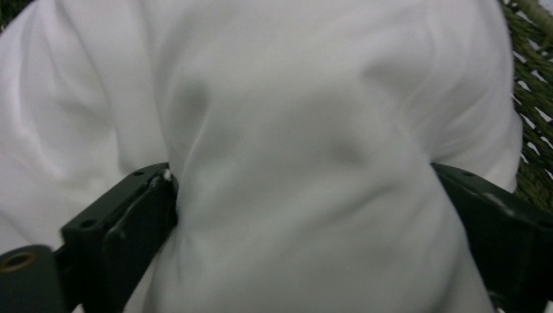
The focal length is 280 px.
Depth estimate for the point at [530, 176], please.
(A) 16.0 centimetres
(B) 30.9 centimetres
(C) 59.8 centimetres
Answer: (A)
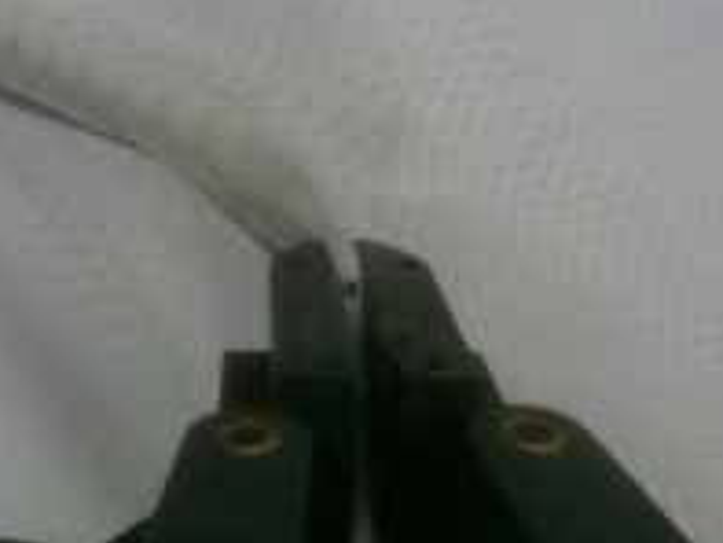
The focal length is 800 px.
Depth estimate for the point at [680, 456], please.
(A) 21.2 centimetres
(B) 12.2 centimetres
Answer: (A)
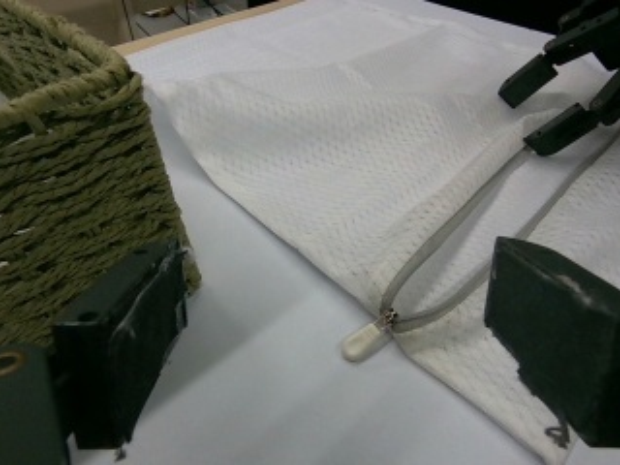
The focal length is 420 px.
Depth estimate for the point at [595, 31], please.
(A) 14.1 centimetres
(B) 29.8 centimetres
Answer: (B)
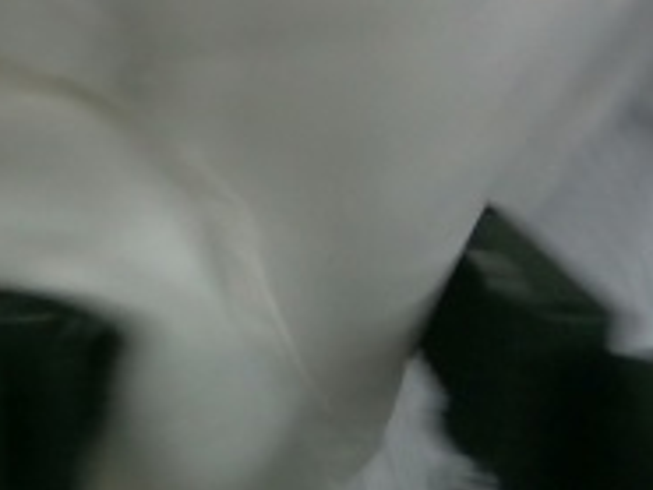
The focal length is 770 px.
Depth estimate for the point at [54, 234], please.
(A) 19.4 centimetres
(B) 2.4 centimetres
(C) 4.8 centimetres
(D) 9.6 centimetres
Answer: (D)
